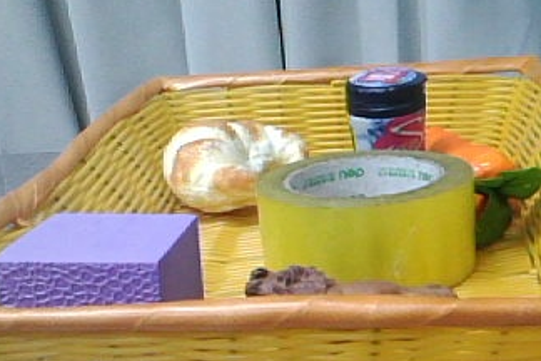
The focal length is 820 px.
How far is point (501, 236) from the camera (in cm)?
45.7
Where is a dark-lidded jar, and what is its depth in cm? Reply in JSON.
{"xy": [386, 107], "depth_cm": 47.9}
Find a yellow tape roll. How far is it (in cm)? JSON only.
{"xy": [368, 214], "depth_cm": 36.7}
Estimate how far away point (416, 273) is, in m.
0.382
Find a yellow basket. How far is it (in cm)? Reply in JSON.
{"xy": [321, 350], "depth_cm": 26.3}
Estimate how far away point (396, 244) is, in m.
0.373
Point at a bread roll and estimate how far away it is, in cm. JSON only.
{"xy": [226, 161], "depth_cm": 50.0}
